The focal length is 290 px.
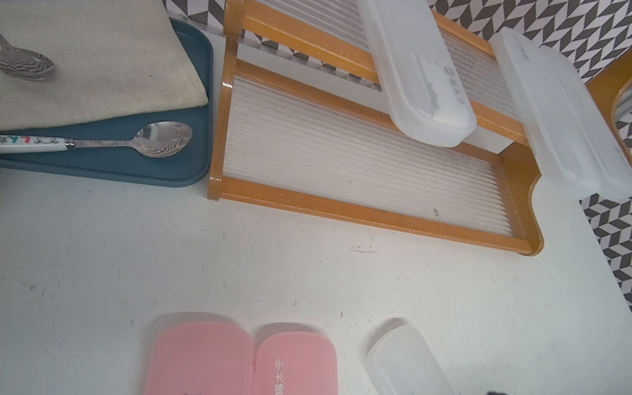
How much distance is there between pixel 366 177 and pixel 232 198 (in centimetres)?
18.2

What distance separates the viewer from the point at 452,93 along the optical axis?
0.766 ft

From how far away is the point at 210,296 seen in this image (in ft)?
0.870

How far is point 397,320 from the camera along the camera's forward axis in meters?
0.322

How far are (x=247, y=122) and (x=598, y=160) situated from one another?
39.5cm

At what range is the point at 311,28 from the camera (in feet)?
0.766

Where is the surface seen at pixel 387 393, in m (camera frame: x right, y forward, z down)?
(0.073, 0.276, 0.188)

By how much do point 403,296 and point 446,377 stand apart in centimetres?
9.6

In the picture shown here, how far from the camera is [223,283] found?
0.901 feet

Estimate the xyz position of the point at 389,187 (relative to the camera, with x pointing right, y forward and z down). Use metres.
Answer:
(0.104, 0.409, -0.010)

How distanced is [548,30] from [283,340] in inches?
24.38

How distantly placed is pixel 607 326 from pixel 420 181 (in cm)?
42.4

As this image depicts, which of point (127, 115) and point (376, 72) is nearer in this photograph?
point (376, 72)

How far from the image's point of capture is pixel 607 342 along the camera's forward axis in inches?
17.78

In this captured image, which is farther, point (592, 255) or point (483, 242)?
point (592, 255)

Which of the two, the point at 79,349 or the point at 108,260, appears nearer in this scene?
the point at 79,349

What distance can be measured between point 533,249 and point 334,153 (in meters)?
0.348

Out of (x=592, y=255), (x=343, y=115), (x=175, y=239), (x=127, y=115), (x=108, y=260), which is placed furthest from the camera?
(x=592, y=255)

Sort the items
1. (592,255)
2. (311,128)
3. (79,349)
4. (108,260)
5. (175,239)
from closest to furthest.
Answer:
1. (79,349)
2. (108,260)
3. (175,239)
4. (311,128)
5. (592,255)

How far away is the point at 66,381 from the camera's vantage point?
0.203 meters

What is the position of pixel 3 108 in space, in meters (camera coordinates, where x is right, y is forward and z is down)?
(-0.261, 0.268, -0.067)

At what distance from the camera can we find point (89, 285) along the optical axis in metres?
0.237

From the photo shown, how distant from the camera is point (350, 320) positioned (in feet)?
0.989
